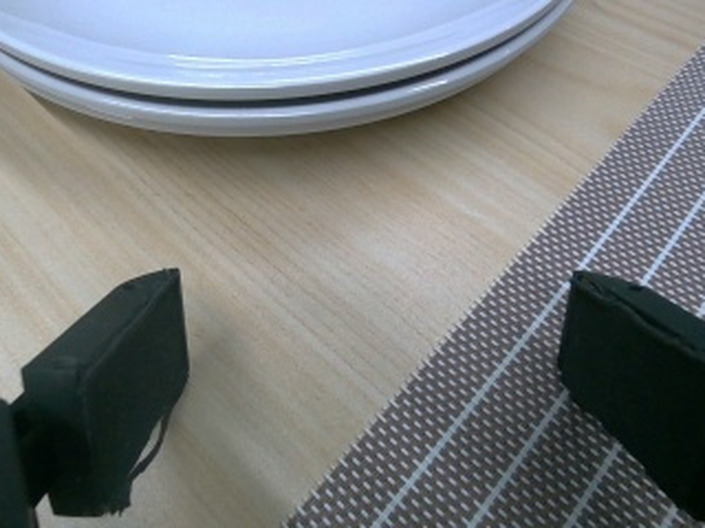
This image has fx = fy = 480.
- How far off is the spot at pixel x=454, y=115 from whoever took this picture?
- 0.140 m.
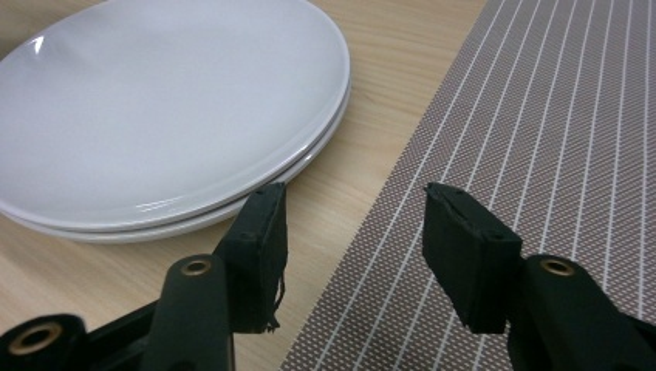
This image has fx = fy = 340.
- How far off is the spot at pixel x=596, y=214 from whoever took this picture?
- 0.159 m.
